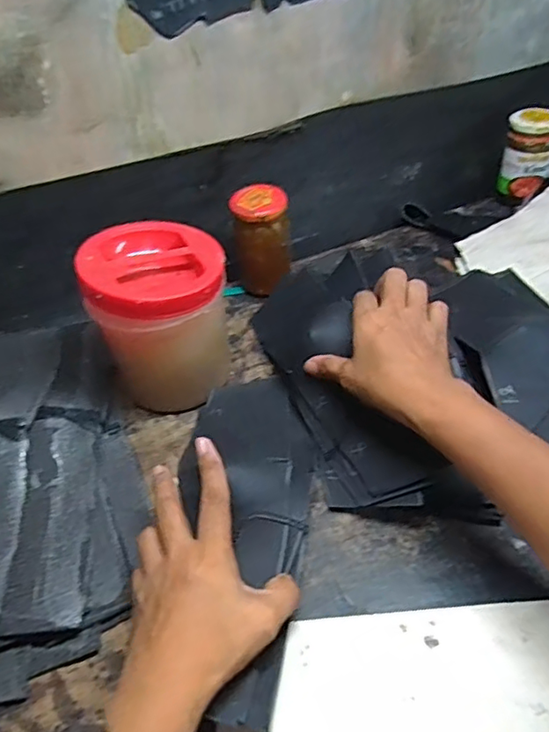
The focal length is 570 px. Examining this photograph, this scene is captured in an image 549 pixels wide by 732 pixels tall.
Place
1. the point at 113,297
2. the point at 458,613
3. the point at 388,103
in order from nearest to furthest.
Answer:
the point at 458,613
the point at 113,297
the point at 388,103

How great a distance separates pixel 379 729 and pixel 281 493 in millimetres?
153

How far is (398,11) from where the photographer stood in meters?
0.616

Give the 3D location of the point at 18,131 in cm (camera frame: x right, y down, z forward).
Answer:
(-24.4, -22.4, 54.4)

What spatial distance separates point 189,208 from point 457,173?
14.59 inches

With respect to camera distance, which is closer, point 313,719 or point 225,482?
point 313,719

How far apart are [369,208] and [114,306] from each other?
418mm

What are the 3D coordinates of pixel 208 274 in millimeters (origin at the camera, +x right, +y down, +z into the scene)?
(-56, -78, 480)

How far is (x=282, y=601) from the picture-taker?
347 mm

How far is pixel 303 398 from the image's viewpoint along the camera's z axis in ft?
1.655

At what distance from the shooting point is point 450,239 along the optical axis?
709mm

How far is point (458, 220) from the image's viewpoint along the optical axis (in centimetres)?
71.3

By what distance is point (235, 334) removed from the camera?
62.3 cm

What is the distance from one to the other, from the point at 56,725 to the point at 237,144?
547 millimetres

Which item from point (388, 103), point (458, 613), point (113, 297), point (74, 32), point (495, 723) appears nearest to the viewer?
point (495, 723)

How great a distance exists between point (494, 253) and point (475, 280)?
5.7 centimetres

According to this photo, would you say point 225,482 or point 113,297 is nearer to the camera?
point 225,482

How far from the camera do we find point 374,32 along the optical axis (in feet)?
2.038

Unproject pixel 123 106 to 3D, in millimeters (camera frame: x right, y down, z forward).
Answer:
(-150, -258, 567)

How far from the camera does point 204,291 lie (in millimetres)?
465

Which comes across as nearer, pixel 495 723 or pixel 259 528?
pixel 495 723

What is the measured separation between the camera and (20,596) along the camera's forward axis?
396 mm

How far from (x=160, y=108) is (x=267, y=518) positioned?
0.427 meters
